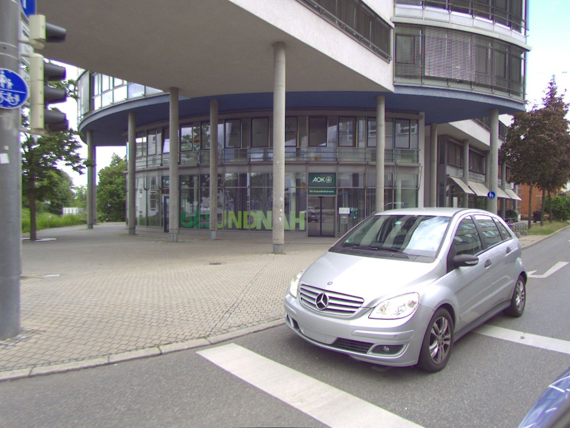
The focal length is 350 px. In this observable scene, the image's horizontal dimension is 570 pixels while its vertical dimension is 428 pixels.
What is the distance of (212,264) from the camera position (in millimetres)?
9105

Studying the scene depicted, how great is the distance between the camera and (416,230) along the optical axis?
6.10m

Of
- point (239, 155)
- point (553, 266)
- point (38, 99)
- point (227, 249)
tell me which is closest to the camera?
point (38, 99)

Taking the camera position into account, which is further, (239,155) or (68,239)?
(239,155)

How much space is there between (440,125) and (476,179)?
9812 mm

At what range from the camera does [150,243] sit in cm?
1484

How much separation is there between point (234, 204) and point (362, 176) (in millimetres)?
7771

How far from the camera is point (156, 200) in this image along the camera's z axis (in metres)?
23.6

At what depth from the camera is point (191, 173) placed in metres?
21.3

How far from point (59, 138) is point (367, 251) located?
53.4 feet

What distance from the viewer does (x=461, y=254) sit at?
396 cm

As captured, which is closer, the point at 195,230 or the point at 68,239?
the point at 68,239

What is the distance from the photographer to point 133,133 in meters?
25.5

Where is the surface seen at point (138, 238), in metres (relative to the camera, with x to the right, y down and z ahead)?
(-7.50, 1.20, 17.89)

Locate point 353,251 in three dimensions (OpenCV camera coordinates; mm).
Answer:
(845, 439, 4375)

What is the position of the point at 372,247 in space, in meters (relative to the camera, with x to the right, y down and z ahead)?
(1.08, 0.40, 4.45)

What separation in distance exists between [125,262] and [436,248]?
7.98 m

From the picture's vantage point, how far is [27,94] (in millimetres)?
3939

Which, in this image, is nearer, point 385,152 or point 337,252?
point 337,252

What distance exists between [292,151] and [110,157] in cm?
3406

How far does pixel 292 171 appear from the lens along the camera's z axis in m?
19.9

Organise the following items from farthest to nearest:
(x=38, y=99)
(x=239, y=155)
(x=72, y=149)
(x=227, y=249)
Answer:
(x=239, y=155) > (x=72, y=149) > (x=227, y=249) > (x=38, y=99)

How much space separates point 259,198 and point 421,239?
15.6m
